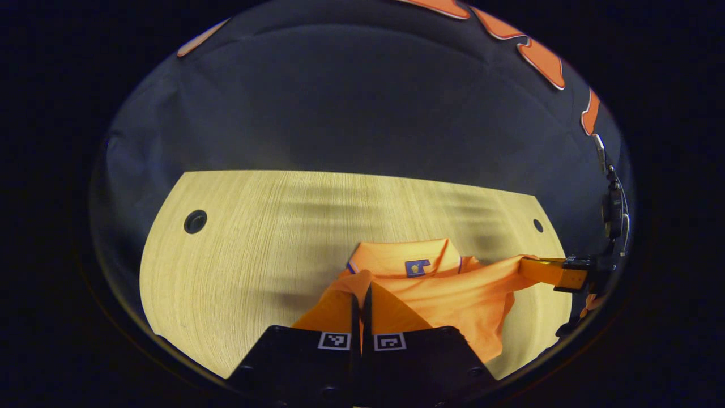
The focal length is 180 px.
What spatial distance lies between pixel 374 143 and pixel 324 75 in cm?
15.5

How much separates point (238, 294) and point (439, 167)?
432 millimetres

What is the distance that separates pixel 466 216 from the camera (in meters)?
0.332

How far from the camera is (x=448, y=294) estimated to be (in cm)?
20.3

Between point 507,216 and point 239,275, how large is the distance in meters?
0.570

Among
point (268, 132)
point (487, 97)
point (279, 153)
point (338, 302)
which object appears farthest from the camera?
point (279, 153)

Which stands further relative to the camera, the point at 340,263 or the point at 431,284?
the point at 340,263

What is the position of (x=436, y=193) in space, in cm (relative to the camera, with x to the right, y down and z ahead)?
(16.0, -3.7, 36.6)

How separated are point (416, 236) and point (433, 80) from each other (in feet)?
0.894

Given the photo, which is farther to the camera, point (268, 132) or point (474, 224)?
point (474, 224)

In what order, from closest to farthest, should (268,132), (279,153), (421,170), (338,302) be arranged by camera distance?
(338,302)
(268,132)
(279,153)
(421,170)

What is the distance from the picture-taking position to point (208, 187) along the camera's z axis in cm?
29.1

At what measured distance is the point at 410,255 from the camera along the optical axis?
0.252 meters

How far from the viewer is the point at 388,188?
1.168 ft

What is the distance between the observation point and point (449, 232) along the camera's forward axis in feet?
0.986

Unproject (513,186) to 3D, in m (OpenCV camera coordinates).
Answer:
(0.454, -0.075, 0.400)

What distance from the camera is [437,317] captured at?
19.1cm

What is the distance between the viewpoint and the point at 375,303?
107mm

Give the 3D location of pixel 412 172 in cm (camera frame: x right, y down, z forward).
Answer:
(10.2, -8.4, 35.6)

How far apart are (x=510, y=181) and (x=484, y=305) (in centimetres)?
38.2

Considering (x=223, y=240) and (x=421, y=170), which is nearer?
(x=223, y=240)

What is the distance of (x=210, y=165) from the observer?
0.296 m

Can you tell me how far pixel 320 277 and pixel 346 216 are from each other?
0.122 meters
